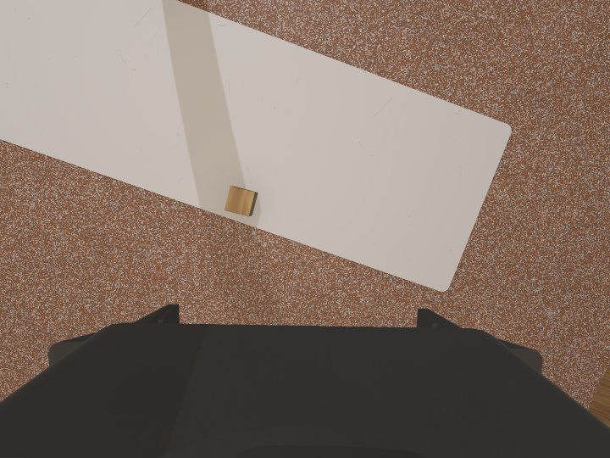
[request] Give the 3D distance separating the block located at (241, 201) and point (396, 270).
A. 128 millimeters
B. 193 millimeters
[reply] B
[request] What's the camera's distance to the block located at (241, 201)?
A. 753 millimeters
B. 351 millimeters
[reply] B
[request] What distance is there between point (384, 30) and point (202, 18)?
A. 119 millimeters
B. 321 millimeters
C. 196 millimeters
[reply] C
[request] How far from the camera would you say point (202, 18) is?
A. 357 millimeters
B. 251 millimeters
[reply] A
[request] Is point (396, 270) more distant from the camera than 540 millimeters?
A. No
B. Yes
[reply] A
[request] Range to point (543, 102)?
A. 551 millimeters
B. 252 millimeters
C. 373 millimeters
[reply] C
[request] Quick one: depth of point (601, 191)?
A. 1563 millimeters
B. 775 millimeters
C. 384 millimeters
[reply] C
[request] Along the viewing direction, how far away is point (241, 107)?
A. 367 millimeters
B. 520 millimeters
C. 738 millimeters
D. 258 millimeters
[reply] A
